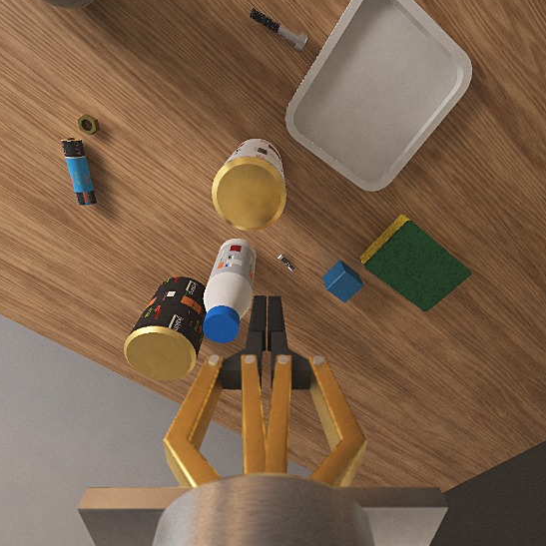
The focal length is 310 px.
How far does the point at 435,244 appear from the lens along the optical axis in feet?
1.155

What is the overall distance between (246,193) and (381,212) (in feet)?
0.672

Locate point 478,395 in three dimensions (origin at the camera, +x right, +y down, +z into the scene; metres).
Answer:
(0.335, 0.199, 0.508)

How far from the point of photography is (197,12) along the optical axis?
0.910 feet

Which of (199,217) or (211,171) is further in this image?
(199,217)

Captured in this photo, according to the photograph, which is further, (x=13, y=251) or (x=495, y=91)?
(x=13, y=251)

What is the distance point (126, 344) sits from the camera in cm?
31.6

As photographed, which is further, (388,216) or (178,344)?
(388,216)

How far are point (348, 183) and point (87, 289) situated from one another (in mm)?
355

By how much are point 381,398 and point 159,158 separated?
18.78 inches

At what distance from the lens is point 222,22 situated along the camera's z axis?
28.1cm

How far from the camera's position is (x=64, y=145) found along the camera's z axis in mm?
312

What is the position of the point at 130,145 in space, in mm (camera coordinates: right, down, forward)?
(-149, -134, 329)

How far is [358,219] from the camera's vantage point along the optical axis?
36.7 centimetres

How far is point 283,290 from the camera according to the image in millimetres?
413

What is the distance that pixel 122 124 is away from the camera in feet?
1.047

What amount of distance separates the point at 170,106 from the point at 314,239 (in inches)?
8.18
